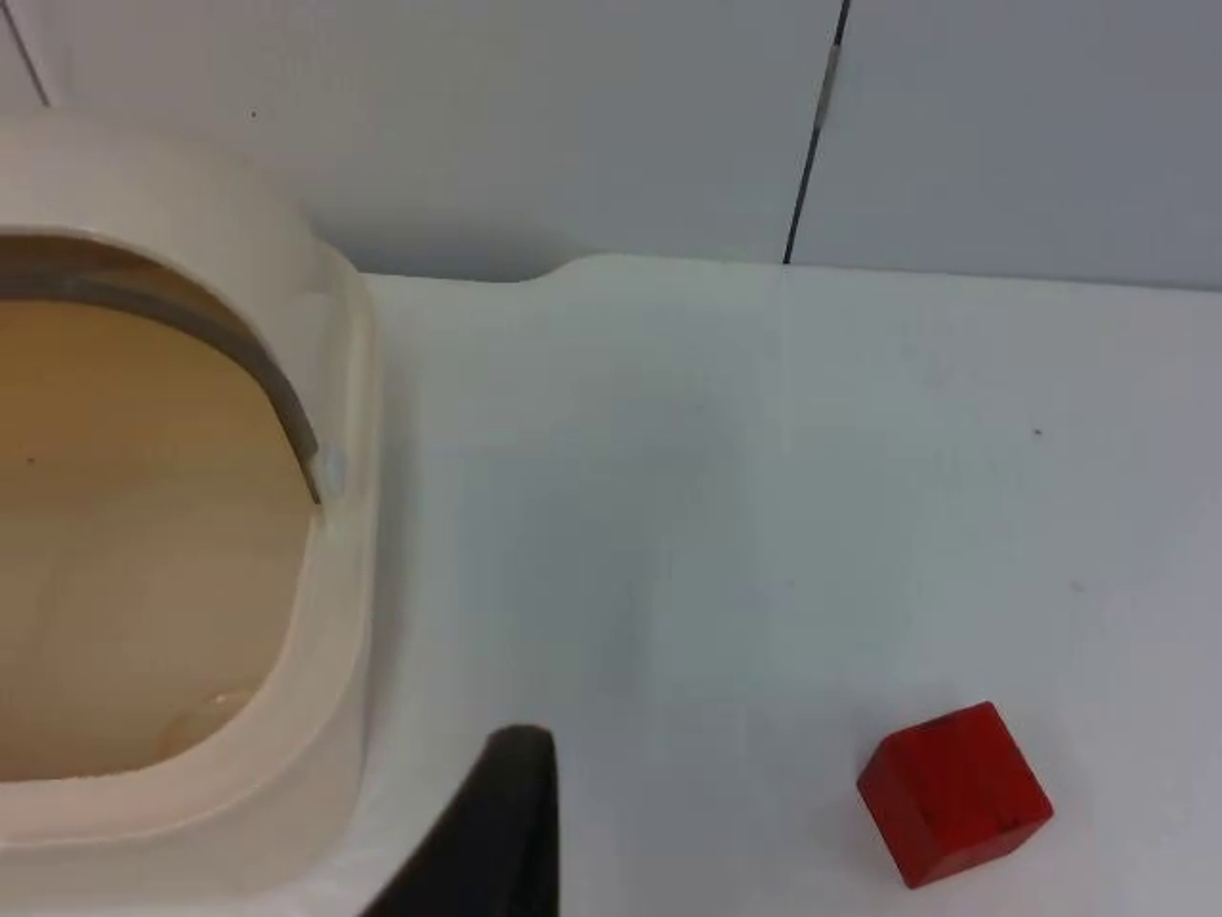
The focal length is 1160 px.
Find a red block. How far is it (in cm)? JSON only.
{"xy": [953, 793], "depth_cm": 44.9}
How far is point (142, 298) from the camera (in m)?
0.324
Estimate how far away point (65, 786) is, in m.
0.350
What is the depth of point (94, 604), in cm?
53.8
